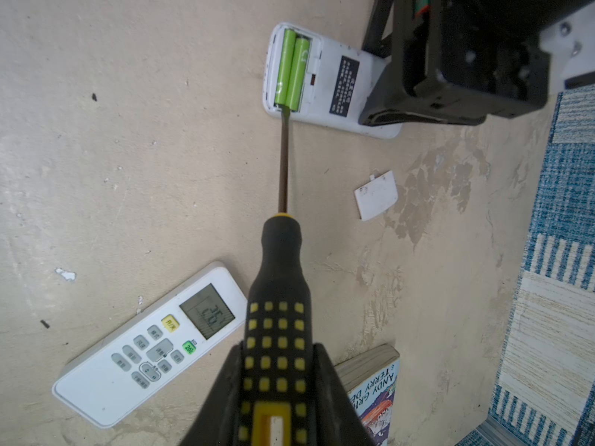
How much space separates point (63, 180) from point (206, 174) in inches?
3.29

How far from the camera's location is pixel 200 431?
0.052 meters

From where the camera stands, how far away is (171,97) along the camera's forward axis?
155mm

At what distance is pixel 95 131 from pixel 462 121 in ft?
0.705

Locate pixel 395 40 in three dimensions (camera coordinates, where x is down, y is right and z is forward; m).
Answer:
(-0.085, 0.048, 0.128)

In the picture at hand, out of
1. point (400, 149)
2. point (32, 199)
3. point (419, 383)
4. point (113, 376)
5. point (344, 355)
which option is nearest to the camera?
point (32, 199)

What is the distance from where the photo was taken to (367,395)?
29.6cm

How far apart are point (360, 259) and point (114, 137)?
0.776 feet

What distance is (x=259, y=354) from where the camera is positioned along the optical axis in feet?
0.241

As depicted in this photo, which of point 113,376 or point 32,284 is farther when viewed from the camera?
point 113,376

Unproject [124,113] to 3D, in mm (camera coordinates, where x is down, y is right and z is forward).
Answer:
(-63, -106, 145)

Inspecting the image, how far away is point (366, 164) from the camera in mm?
247

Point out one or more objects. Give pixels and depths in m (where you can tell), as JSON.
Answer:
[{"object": "worktop", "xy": [38, 154], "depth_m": 0.129}, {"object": "screwdriver", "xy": [280, 271]}]

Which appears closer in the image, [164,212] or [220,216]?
[164,212]

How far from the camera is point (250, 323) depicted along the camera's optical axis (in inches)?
3.15

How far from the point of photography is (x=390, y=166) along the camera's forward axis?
0.264 metres

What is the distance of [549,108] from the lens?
383mm

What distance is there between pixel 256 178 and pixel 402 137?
15.9 cm
